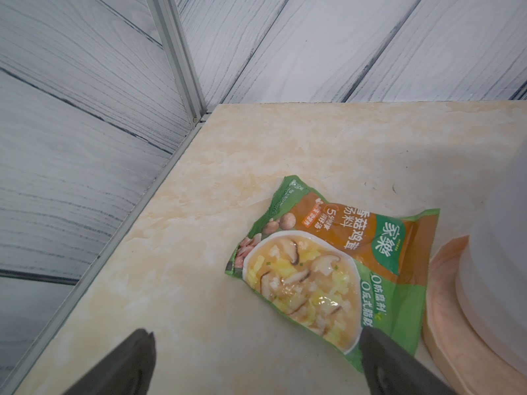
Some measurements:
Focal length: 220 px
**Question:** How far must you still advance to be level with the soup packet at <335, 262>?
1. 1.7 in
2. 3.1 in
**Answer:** 2

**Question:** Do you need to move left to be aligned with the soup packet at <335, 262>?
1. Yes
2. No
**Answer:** 2

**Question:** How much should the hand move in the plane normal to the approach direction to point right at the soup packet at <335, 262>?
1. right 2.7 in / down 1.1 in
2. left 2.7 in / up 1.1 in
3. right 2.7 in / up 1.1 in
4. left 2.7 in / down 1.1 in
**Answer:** 1

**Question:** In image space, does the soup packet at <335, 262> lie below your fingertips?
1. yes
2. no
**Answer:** 2

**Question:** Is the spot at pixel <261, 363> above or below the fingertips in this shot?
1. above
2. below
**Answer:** 2

